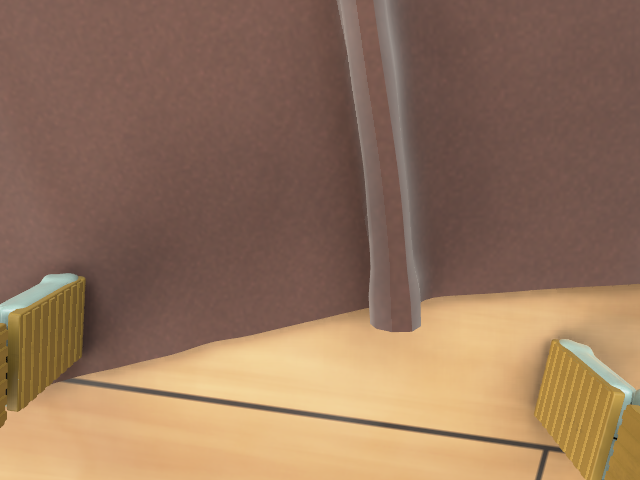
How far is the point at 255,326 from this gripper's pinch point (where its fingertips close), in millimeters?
24

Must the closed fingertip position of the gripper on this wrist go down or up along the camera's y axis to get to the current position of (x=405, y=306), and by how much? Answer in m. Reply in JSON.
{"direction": "up", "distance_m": 0.021}

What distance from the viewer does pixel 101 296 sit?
0.198 metres

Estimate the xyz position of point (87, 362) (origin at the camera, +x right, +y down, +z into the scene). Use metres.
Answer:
(-0.090, 0.047, 0.202)

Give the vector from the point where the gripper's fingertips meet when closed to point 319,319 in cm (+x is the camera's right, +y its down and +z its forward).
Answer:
(0.1, -1.0, 0.1)

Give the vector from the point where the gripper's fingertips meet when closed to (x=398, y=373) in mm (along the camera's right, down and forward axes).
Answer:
(32, 12, 5)

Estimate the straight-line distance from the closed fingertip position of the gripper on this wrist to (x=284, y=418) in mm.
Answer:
35

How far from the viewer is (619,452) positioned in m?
0.152

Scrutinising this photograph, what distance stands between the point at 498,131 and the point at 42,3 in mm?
161

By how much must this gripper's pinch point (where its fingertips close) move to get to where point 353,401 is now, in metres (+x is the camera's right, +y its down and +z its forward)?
(0.015, 0.024, 0.008)

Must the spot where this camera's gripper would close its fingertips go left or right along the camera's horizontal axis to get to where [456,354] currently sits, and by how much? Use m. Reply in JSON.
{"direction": "right", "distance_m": 0.055}

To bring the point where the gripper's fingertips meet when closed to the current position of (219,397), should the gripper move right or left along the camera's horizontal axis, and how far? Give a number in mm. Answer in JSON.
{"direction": "left", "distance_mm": 39}

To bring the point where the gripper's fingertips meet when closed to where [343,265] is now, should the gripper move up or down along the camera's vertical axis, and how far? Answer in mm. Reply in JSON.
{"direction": "up", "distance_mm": 31}

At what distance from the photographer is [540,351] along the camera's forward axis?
0.204m

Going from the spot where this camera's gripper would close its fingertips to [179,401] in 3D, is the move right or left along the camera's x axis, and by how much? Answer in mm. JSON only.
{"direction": "left", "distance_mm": 55}

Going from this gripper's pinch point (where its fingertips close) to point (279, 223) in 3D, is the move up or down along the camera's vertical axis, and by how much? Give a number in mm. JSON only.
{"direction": "up", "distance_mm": 47}

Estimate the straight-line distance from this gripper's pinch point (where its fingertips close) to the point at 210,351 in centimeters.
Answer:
4.2

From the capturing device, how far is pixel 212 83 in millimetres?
181

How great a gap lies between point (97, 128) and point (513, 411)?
191mm

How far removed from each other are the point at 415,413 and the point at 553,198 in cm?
9.8
